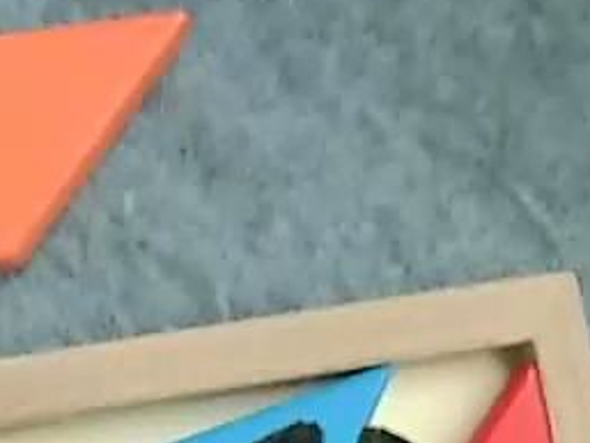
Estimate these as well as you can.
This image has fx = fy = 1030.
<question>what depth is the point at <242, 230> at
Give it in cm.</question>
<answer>17.4 cm, roughly.</answer>
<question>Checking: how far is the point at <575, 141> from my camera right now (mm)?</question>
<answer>Roughly 182 mm.</answer>
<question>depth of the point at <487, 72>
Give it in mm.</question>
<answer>184 mm from the camera.</answer>
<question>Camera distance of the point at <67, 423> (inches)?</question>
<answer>Roughly 6.4 in.</answer>
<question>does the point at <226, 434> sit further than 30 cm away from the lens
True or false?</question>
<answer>False</answer>
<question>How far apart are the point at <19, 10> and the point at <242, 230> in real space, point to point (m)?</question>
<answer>Roughly 0.053 m in a straight line.</answer>
